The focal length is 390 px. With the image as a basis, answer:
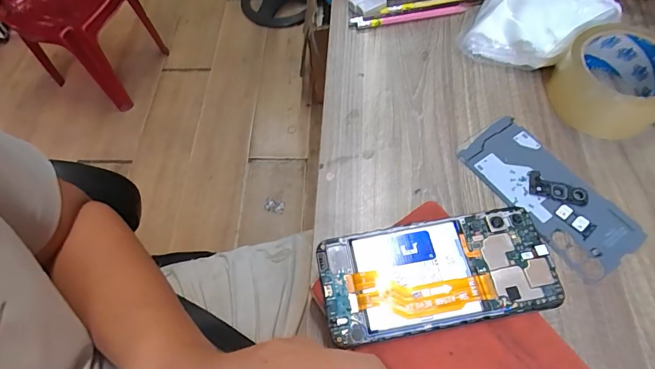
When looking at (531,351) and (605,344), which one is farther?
(605,344)

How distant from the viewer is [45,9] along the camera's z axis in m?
1.221

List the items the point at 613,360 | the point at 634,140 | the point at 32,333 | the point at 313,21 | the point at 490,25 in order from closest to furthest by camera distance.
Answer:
the point at 32,333 → the point at 613,360 → the point at 634,140 → the point at 490,25 → the point at 313,21

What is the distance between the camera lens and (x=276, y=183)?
118.3cm

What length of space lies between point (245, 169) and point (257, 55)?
481 millimetres

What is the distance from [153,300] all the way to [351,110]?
9.61 inches

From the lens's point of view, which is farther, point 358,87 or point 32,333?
point 358,87

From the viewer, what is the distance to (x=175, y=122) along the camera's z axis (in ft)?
4.324

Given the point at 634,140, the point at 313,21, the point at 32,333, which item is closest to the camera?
the point at 32,333

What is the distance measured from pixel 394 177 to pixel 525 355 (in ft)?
0.555

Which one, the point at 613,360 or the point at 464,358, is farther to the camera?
the point at 613,360

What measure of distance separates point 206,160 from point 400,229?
1052mm

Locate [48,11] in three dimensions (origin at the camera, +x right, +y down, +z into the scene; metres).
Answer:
(-0.870, -0.538, 1.218)

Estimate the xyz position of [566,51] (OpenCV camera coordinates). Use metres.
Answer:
(0.223, -0.125, 0.366)

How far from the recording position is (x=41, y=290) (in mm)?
259

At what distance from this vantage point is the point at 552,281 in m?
0.259

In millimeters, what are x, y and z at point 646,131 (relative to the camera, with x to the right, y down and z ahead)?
(294, -49, 360)

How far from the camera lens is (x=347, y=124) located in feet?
1.266

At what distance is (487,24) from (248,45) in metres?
1.207

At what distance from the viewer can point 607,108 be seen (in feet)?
1.140

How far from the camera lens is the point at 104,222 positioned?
0.360 m

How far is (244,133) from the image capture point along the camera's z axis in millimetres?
1250

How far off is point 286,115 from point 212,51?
0.394 m
